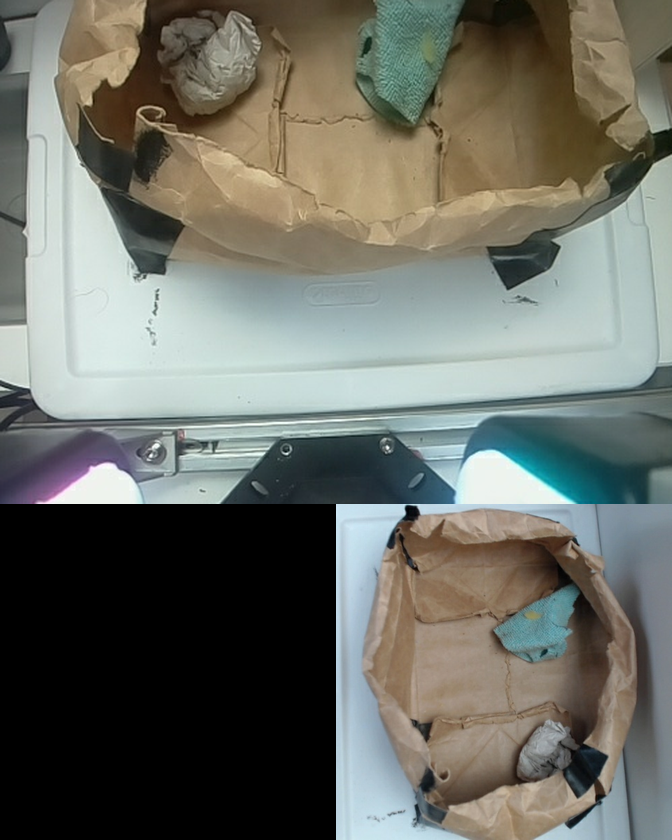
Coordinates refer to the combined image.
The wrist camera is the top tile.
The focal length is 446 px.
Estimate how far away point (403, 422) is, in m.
0.27
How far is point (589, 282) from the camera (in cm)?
27.5
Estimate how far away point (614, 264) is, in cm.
27.5
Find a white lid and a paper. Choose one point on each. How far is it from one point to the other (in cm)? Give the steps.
White lid: pixel (342, 337), depth ≈ 27.5 cm
Paper: pixel (210, 59), depth ≈ 25.2 cm
Gap across the image ≈ 18.0 cm
Depth gap = 27.5 − 25.2 = 2.3 cm
Straight-line distance = √(gap across the image² + depth gap²) = √(18.0² + 2.3²) = 18.1 cm
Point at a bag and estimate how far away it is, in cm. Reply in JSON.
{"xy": [408, 221], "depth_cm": 15.2}
